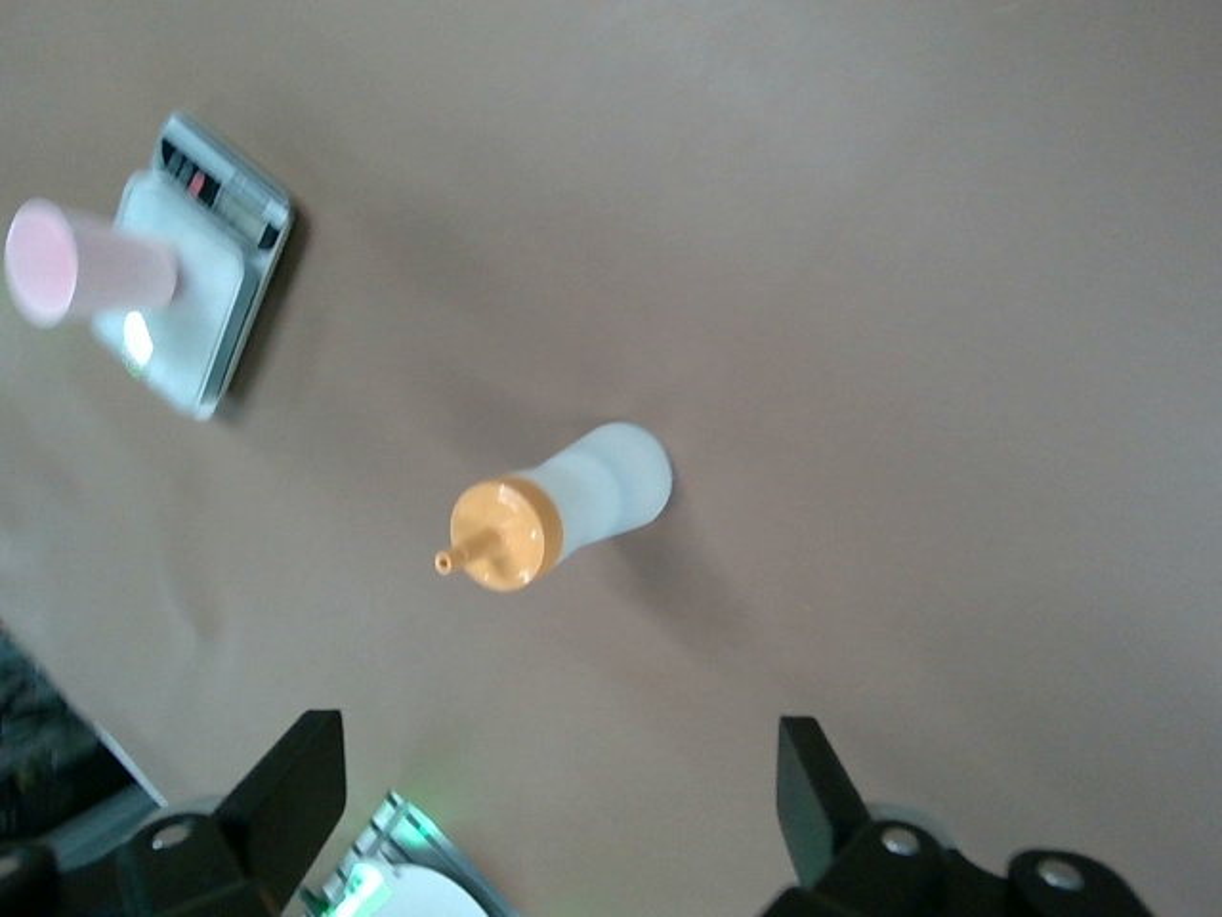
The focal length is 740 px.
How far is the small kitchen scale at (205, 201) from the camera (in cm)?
61.8
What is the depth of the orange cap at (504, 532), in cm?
35.4
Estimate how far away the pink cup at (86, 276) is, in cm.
54.6
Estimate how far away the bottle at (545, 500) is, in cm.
37.0
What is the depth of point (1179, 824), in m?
0.397
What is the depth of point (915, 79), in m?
0.386
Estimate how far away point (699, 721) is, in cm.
50.3
